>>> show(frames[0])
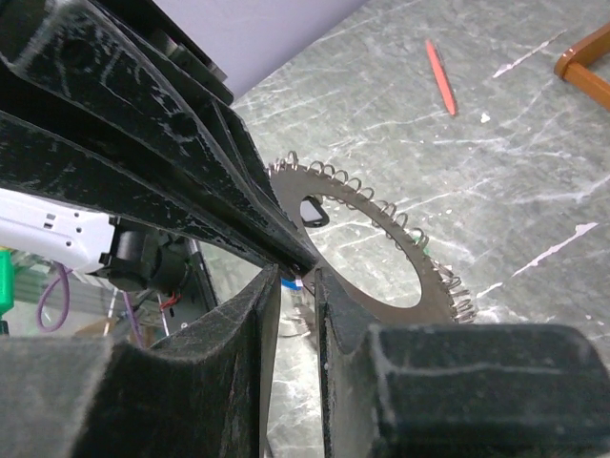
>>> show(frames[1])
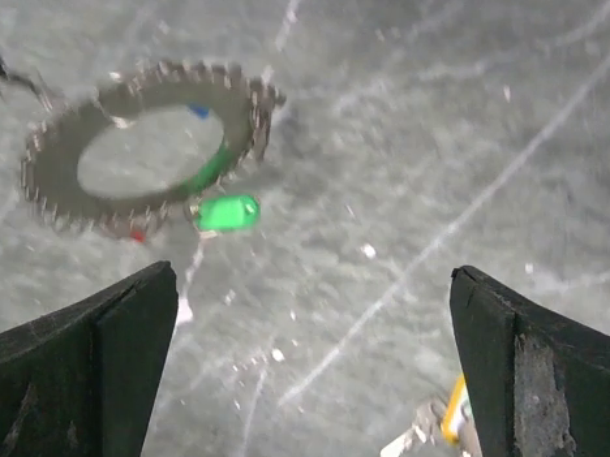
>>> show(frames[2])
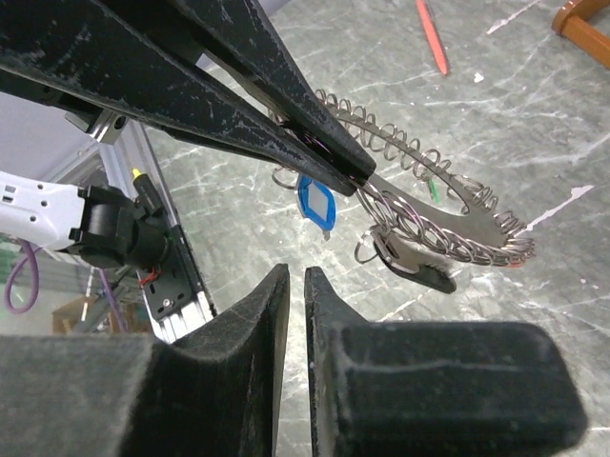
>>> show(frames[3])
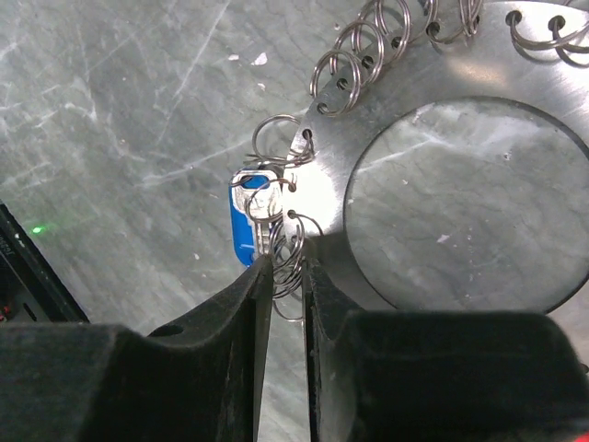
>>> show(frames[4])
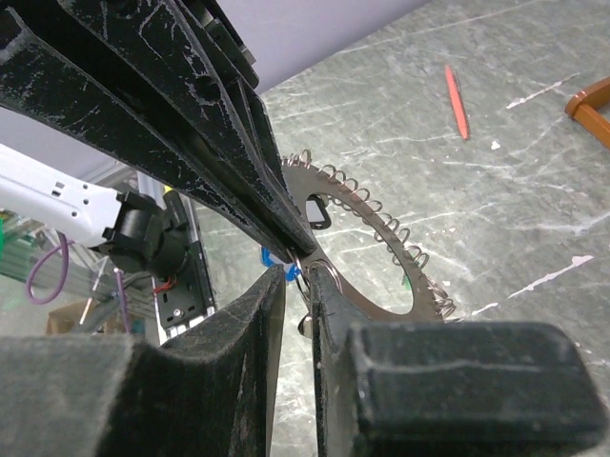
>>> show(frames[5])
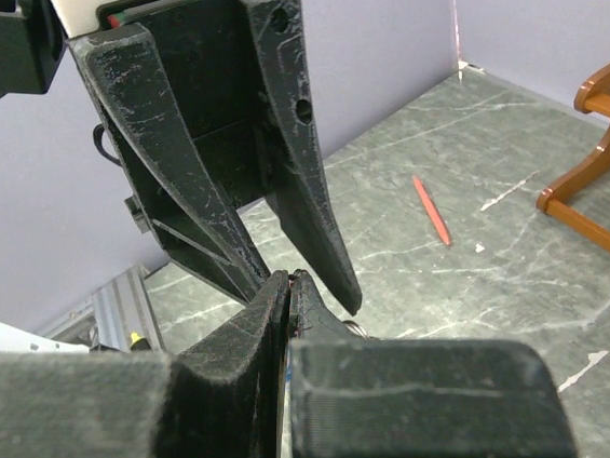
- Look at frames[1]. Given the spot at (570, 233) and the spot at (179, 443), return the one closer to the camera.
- The spot at (570, 233), it seems.
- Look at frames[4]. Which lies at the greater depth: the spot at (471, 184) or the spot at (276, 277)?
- The more distant is the spot at (471, 184).
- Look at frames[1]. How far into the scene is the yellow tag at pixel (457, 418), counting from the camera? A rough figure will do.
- It's 0.30 m away.
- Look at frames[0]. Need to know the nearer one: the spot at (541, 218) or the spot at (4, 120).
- That would be the spot at (4, 120).
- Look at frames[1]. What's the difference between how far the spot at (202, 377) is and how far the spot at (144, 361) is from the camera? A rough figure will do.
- Approximately 0.24 m.
